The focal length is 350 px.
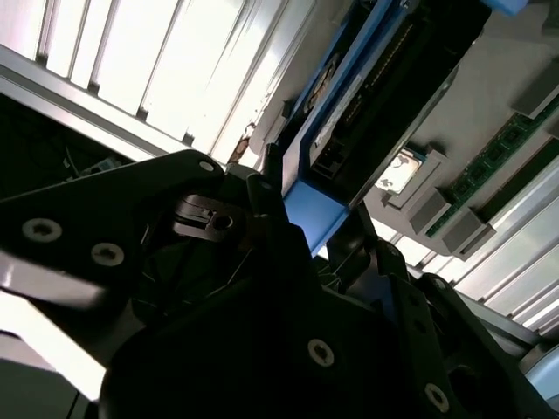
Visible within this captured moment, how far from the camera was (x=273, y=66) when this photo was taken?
0.811 ft

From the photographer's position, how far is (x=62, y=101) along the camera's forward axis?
269mm

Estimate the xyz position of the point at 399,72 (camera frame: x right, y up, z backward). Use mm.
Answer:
(38, 43, -107)

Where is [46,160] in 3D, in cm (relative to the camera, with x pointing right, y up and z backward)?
(-82.0, 16.9, -121.1)

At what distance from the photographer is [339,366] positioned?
6.4cm

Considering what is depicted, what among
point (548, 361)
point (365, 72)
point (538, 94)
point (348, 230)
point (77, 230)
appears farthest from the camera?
point (548, 361)

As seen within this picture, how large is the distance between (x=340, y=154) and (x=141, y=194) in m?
0.065

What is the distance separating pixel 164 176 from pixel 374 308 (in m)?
0.068

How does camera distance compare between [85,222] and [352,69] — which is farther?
[352,69]

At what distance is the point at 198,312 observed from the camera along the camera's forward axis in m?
0.071

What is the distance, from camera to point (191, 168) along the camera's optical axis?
0.105 m

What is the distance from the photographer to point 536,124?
22.3 centimetres

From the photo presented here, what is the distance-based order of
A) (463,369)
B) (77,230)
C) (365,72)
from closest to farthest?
1. (77,230)
2. (463,369)
3. (365,72)

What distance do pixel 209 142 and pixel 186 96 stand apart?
39 millimetres

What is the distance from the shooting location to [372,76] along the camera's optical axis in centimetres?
11.1

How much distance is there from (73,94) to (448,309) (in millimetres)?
289

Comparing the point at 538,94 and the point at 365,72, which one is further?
the point at 538,94

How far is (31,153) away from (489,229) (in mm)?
1407

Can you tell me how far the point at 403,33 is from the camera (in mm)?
106

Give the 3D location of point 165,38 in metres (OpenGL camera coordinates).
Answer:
(-0.080, 0.119, -0.242)

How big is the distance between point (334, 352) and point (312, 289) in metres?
0.016

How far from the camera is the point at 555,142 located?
24.7 centimetres

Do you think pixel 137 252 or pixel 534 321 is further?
pixel 534 321
